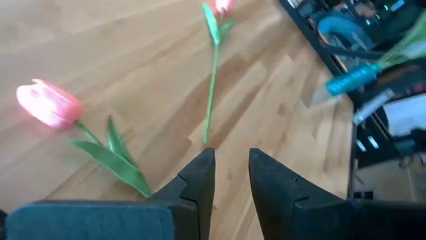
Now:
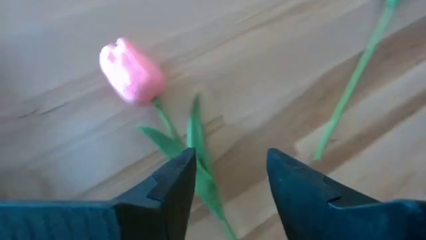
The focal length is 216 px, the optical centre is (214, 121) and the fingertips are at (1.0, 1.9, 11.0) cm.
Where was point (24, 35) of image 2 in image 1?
out of view
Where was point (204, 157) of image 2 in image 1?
[129, 158]
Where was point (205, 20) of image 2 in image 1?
[101, 63]
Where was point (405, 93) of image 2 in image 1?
[241, 95]
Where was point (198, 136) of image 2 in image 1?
[120, 144]
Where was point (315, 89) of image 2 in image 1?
[190, 99]
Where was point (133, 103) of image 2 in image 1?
[60, 125]
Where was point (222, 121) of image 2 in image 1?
[133, 131]
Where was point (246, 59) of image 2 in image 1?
[139, 87]
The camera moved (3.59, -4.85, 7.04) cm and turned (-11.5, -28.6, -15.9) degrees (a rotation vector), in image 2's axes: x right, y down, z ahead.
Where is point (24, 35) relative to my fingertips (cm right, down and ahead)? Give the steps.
Same point in image 1: out of view, so can't triangulate
Depth by eye ≈ 15.8 cm
Right of the camera ≈ -14.1 cm
Down from the camera ≈ -6.4 cm
Offset = (right, down, depth) − fingertips = (-14.1, -6.4, 15.8) − (1.0, 1.9, 11.0) = (-15.1, -8.3, 4.8) cm
Between the fingers? no
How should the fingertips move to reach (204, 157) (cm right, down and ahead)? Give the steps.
Same point in image 1: (129, 158)
Lens distortion: small
Without the rotation = (129, 158) rotated by (11.5, 28.6, 15.9) degrees = (240, 105)
Disparity in y = 105 − 157 = -52 px
Pixels from centre = 105 − 121 = -16 px
Depth = (focal length × move down − pixels from centre × move ahead) / disparity = (216 × (-4.85) − (-16) × 7.04) / (-52) = (-1047.6 − (-112.64)) / (-52) = -934.96 / (-52) = 18.0 cm
Right of the camera = (x − centre x) × depth / focal length = (204 − 214) × 18.0 / 216 = -0.8 cm
Down from the camera = (y − centre y) × depth / focal length = (157 − 121) × 18.0 / 216 = 3.0 cm
Offset = (right, down, depth) − fingertips = (-0.8, 3.0, 18.0) − (1.0, 1.9, 11.0) = (-1.8, 1.1, 7.0) cm
Between the fingers? no
